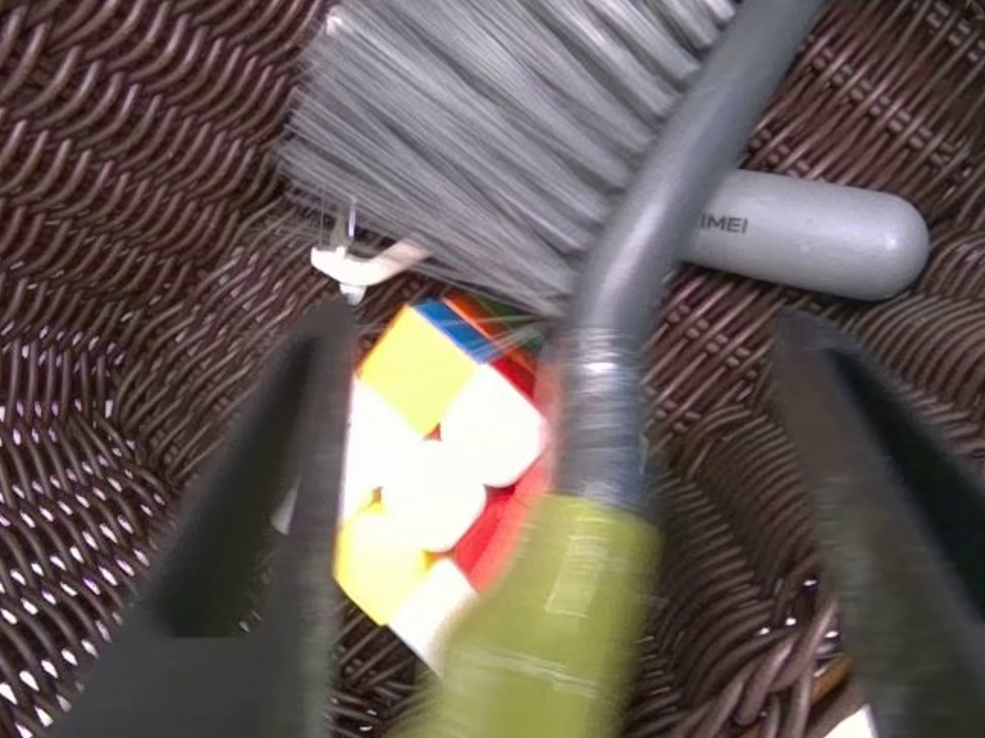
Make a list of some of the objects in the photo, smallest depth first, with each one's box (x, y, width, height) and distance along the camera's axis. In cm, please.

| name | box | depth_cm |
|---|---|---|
| rubik's cube | [335, 294, 211, 369] | 18.5 |
| gray marker | [686, 171, 243, 129] | 20.3 |
| white plastic clip | [311, 209, 119, 96] | 25.1 |

